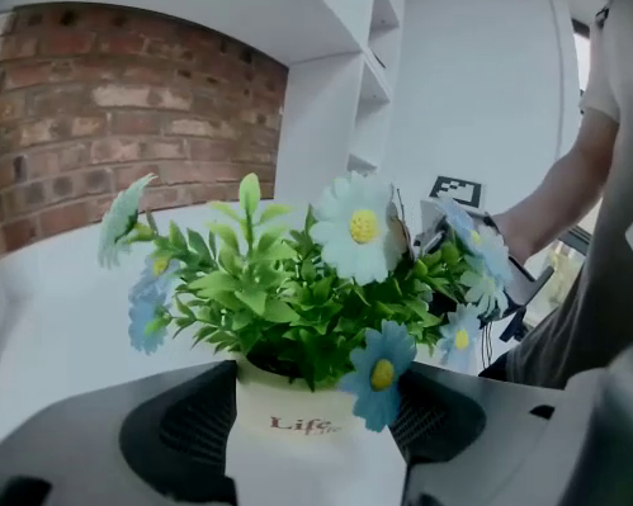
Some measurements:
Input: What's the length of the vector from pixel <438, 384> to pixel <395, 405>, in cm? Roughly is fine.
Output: 2 centimetres.
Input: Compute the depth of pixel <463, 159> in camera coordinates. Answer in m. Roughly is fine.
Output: 0.52 metres.
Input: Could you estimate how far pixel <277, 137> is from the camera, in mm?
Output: 613 millimetres.
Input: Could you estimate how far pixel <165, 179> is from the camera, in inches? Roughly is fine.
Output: 15 inches.
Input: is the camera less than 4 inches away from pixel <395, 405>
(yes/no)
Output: Yes.
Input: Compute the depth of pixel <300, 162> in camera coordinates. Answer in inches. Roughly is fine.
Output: 20 inches.
